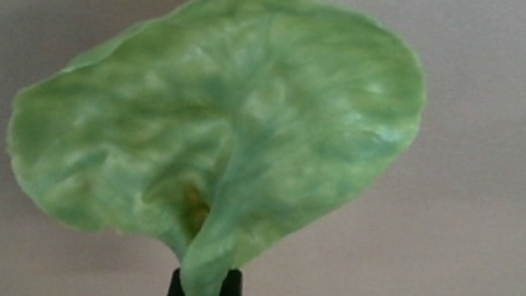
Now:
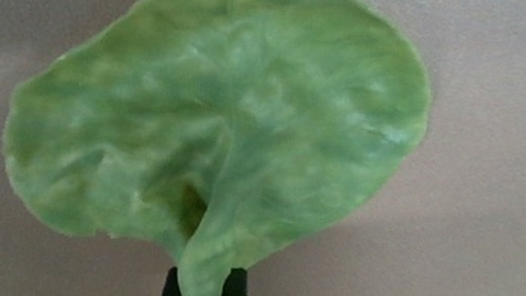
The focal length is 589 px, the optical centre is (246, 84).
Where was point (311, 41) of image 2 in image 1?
moved
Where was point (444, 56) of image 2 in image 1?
[424, 183]
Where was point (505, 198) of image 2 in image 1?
[466, 268]
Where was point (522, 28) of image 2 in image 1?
[477, 163]
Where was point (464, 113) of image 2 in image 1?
[438, 216]
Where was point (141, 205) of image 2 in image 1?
moved
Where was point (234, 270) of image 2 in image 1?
on the gripper
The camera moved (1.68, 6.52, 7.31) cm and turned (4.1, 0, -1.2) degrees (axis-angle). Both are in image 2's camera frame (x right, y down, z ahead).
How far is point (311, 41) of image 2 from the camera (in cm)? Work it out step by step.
Same point in image 1: it moved, so can't triangulate
Estimated depth ~ 13.6 cm
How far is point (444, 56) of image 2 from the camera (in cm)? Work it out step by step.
Same point in image 1: (424, 183)
Lens distortion: small
With the camera's turn undone = (424, 183) rotated by (-4.1, 0, 1.2) degrees = (424, 231)
Shift in y = 231 - 56 = 175 px
Pixels from centre = 231 - 84 = 147 px
Depth = (focal length * move down - pixels from centre * move ahead) / shift = (589 * 6.52 - 147 * 7.31) / 175 = (3840.28 - 1074.57) / 175 = 2765.71 / 175 = 15.8 cm
